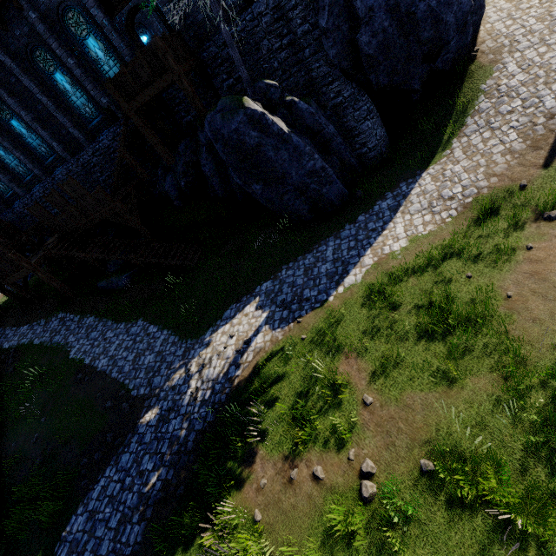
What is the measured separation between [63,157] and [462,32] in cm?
2291

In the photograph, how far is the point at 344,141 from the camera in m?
13.7

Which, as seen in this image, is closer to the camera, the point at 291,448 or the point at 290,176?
the point at 291,448

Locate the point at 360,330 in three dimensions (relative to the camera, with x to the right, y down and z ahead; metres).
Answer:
(2.48, 1.59, 8.39)

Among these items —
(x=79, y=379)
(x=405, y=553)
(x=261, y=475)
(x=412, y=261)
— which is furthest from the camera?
(x=79, y=379)

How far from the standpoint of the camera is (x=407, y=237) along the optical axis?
32.7 feet

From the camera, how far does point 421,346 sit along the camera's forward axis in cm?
719

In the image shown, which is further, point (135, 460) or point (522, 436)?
point (135, 460)

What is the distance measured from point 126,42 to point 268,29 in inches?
280

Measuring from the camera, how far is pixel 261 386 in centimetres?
881

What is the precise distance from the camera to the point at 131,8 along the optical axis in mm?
12555

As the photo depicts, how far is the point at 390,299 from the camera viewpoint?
28.2ft

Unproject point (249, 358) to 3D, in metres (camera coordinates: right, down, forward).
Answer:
(-1.00, 2.85, 9.85)

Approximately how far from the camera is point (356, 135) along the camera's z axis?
13680 millimetres

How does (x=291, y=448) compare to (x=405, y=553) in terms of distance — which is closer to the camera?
(x=405, y=553)

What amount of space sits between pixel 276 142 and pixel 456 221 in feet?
23.8

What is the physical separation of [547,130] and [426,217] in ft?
14.7

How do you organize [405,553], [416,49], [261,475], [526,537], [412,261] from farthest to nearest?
[416,49] → [412,261] → [261,475] → [405,553] → [526,537]

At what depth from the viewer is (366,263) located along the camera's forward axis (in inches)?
398

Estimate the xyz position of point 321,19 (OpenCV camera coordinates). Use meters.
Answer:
(1.66, -9.97, 10.73)

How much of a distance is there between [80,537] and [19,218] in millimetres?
23381

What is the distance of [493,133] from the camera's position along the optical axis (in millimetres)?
10203

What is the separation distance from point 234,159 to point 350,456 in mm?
12110
